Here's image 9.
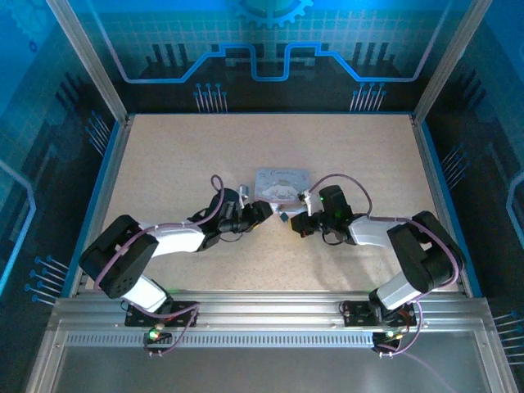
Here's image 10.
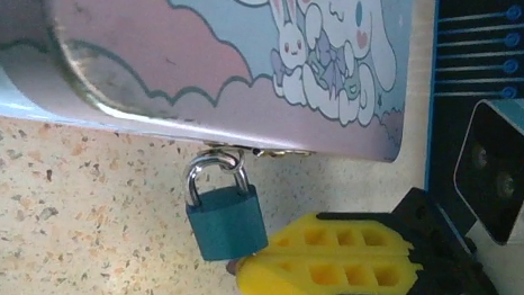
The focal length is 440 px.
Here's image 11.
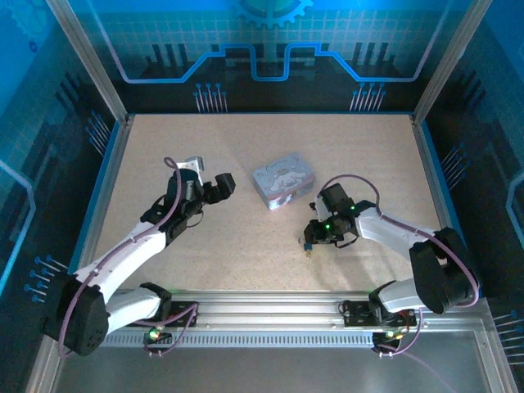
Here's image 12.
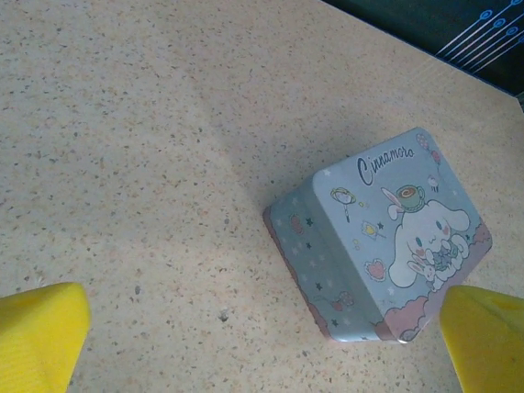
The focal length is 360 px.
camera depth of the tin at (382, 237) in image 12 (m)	0.260
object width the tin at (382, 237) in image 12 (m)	0.128
